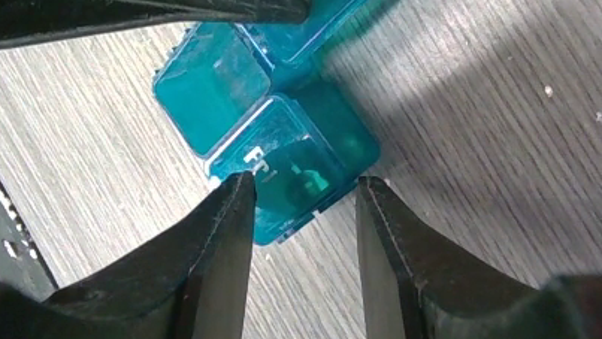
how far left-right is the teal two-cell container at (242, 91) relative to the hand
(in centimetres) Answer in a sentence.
The lateral move that lines the hand up with the teal two-cell container at (242, 91) is 1.5 cm to the left.
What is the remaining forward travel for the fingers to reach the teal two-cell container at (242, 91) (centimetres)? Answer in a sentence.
The forward offset of the teal two-cell container at (242, 91) from the gripper's fingertips along the tool axis is 1.7 cm.
